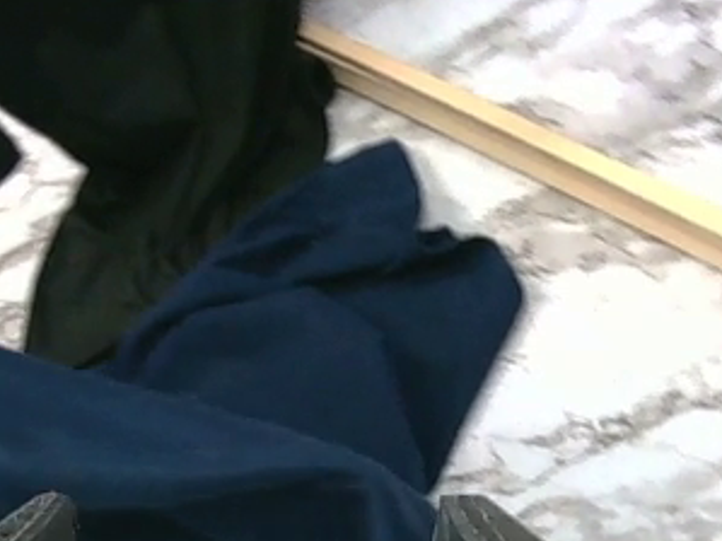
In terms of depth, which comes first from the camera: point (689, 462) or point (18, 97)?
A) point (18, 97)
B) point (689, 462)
B)
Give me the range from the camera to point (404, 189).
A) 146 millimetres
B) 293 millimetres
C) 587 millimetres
C)
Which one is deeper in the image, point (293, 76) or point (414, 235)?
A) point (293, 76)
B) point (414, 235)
A)
